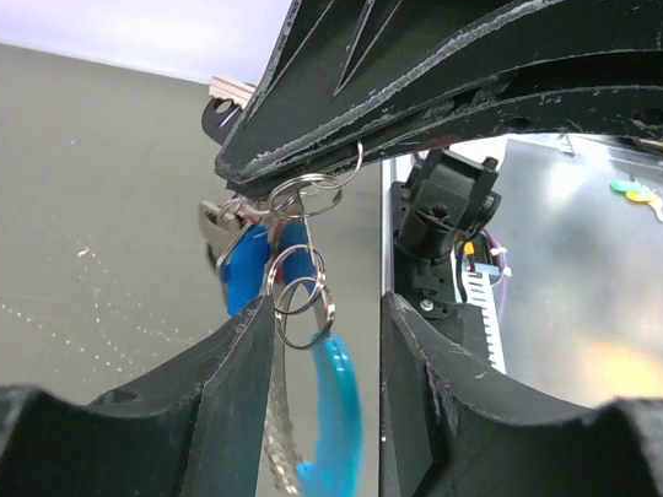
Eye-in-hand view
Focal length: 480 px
Of the two, pixel (206,462) and pixel (206,176), which is closest to the camera?
pixel (206,462)
Is pixel (546,327) at less than 72 centimeters from the camera? True or false?
true
Who's farther from the camera here, pixel (240,452) or pixel (328,44)?
pixel (328,44)
